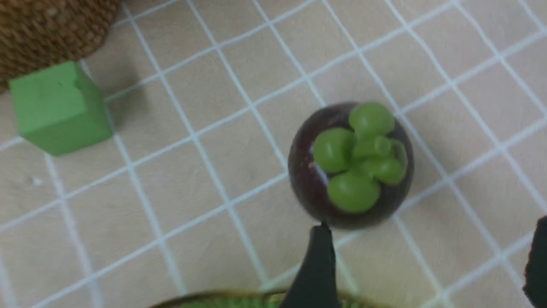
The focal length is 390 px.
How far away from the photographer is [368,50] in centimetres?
25.8

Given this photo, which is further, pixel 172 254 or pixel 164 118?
pixel 164 118

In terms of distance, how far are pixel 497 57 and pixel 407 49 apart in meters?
0.06

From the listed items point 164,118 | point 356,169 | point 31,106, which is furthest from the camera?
point 164,118

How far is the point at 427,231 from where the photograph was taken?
0.709 feet

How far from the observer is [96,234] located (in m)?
0.21

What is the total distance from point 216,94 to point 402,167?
129 millimetres

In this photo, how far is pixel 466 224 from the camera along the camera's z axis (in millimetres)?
218

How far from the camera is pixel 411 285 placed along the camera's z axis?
0.21 m

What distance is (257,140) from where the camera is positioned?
23.5cm

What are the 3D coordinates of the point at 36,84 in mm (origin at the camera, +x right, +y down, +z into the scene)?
(-133, -41, 210)

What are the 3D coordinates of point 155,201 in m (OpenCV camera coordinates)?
(-0.072, 0.023, 0.221)

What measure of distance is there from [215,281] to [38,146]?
4.81 inches

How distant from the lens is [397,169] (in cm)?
16.8

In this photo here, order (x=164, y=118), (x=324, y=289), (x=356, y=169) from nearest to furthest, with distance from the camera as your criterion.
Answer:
1. (x=324, y=289)
2. (x=356, y=169)
3. (x=164, y=118)

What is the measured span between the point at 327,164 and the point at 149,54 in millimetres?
153

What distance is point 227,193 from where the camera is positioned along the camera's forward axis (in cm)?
22.3

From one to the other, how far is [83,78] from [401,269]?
0.21 m

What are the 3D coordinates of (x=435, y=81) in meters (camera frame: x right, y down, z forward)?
(0.099, -0.051, 0.250)

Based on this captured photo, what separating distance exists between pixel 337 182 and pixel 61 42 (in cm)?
18.7

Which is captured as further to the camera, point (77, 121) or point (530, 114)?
point (530, 114)

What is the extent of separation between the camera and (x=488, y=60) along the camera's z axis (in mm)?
256
